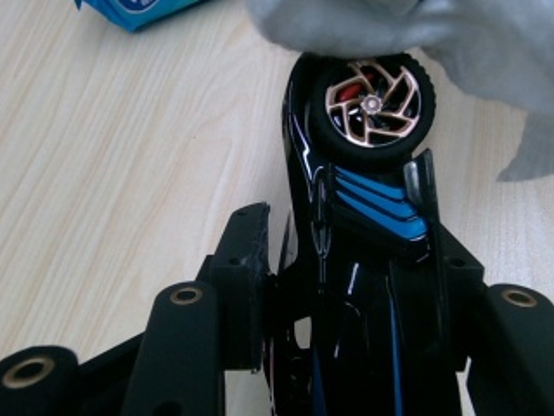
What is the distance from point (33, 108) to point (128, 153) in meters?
0.096

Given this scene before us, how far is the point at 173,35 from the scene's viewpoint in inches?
9.98

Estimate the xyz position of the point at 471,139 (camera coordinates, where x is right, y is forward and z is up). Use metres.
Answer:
(0.093, 0.174, 0.033)

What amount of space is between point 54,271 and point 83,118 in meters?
0.100

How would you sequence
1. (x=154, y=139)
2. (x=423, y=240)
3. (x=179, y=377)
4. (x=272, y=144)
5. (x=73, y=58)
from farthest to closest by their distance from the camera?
1. (x=73, y=58)
2. (x=154, y=139)
3. (x=272, y=144)
4. (x=423, y=240)
5. (x=179, y=377)

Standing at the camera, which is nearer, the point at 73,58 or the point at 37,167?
the point at 37,167

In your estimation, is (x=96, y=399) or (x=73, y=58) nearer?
(x=96, y=399)

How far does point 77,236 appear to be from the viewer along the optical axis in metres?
0.219

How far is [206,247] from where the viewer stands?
0.194 m

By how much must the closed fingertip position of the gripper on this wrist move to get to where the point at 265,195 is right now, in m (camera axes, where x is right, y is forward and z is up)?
(-0.021, 0.083, 0.013)

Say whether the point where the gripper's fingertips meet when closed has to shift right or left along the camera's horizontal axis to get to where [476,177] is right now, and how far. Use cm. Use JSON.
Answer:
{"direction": "right", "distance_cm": 7.6}

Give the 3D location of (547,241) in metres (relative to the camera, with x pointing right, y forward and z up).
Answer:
(0.114, 0.151, -0.014)

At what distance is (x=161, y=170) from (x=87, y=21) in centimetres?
15.4

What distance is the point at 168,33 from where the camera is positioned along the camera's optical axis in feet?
0.837

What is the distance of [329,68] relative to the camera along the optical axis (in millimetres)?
87

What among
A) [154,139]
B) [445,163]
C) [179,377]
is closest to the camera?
[179,377]

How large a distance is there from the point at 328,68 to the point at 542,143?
0.430ft

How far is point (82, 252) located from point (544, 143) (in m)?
0.241

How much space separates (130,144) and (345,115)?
0.589ft

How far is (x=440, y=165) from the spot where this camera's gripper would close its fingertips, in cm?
9.2

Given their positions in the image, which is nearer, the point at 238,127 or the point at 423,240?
the point at 423,240

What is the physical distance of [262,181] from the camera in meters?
0.198

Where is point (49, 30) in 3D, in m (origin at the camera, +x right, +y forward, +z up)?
(-0.174, 0.293, 0.136)

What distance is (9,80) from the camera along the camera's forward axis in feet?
0.937

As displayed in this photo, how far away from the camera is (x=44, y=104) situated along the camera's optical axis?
0.266 metres

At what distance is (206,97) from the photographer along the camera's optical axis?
0.746 ft

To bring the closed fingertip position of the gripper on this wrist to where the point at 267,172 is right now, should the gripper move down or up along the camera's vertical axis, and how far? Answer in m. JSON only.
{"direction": "up", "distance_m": 0.025}
